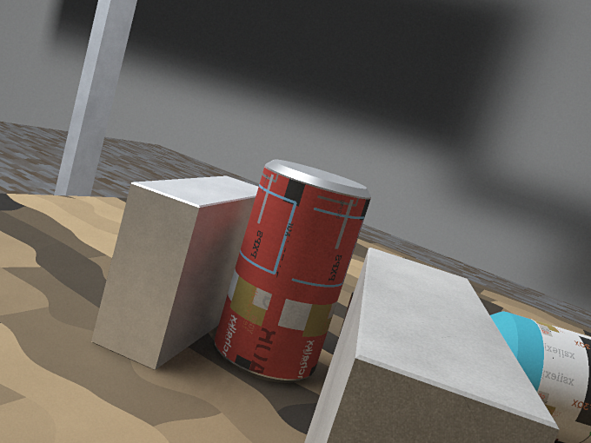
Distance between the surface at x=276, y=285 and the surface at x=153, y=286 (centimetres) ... 6.8
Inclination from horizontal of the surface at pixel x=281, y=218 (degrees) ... 90
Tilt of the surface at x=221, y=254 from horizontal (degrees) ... 90
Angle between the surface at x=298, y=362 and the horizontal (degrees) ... 90
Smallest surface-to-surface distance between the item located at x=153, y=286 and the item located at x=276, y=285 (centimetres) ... 0.8
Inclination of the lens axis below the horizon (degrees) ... 10
